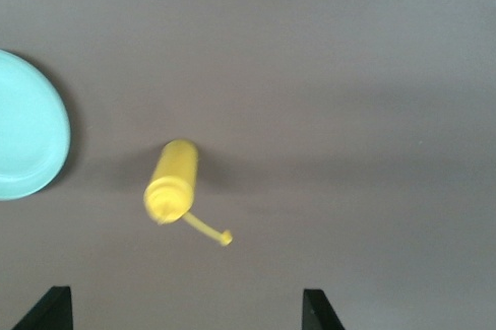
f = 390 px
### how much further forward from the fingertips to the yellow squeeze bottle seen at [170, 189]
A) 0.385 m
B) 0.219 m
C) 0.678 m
B

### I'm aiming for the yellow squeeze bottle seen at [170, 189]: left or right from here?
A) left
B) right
A

